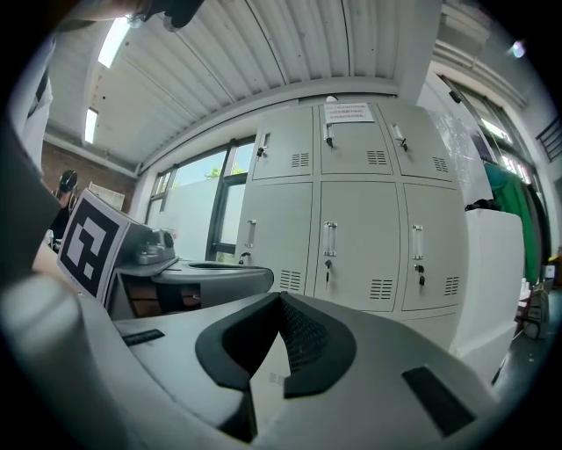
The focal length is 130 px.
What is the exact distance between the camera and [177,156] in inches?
78.34

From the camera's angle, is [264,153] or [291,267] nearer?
[291,267]

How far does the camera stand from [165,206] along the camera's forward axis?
2.10 metres

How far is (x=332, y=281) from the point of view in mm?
377

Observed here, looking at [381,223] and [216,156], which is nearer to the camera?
[381,223]

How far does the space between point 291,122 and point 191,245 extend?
1.82 metres

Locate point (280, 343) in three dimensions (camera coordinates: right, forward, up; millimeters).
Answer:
(-3, 380, -428)

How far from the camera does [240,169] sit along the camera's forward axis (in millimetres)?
1621

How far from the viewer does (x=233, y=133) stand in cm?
158.0

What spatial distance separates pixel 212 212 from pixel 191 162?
1.46 metres

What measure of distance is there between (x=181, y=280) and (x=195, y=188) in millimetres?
2242

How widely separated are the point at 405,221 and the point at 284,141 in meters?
0.56

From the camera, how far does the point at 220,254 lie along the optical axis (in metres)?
1.45

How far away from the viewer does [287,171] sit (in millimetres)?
500

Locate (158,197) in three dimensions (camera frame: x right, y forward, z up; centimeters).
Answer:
(-272.4, 229.2, 58.3)

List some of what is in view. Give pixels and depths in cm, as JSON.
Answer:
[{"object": "lockers", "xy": [360, 221], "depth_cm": 38.1}, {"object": "white paper notice", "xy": [349, 112], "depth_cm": 45.8}]

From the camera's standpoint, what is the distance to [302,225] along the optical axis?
17.36 inches

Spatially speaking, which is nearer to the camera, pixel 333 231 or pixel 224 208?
pixel 333 231
